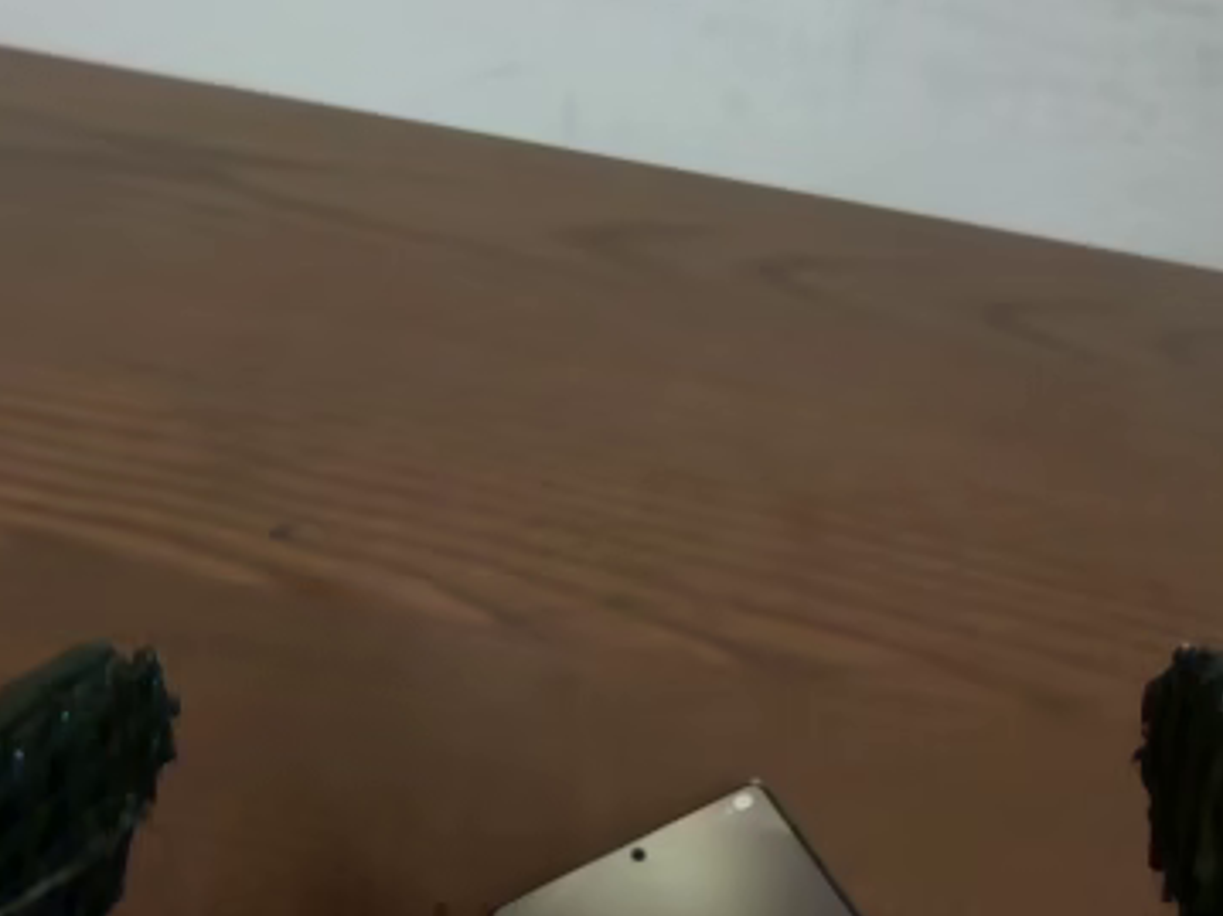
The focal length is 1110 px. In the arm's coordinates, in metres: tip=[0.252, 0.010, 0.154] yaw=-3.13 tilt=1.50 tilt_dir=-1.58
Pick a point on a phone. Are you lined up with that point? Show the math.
Phone: pixel (723, 873)
Where the gripper would land if lowered vertically: below the image
Offset right in the image ≈ 0.045 m
Offset up in the image ≈ 0.088 m
Image right, in the arm's axes = (cos(yaw), sin(yaw)) = (cos(-3.13), sin(-3.13)) = (-1.000, -0.012)
Image up, in the arm's axes = (-sin(yaw), cos(yaw)) = (0.012, -1.000)
Move = offset right × image right + offset up × image up = 0.045 × (-1.000, -0.012) + 0.088 × (0.012, -1.000) = (-0.044, -0.089) m
Goal = tip + move = (0.252, 0.010) + (-0.044, -0.089) = (0.208, -0.079) m
Length of the move = √((-0.044)² + (-0.089)²) = 0.099 m
Lined up (within 0.02 m)? 0.099 ≥ 0.02, so no
